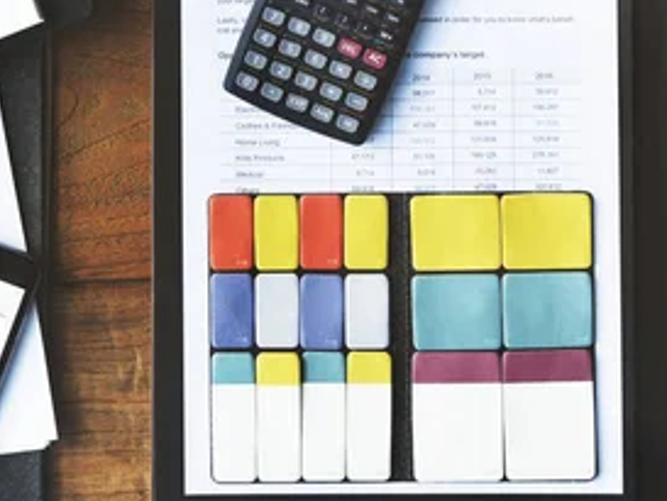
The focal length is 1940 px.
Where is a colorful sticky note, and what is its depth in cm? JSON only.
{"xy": [458, 416], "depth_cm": 92.4}
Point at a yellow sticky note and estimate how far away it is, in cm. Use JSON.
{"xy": [546, 230], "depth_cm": 92.7}
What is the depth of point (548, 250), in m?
0.926
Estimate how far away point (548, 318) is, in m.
0.923
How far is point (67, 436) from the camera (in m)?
0.931
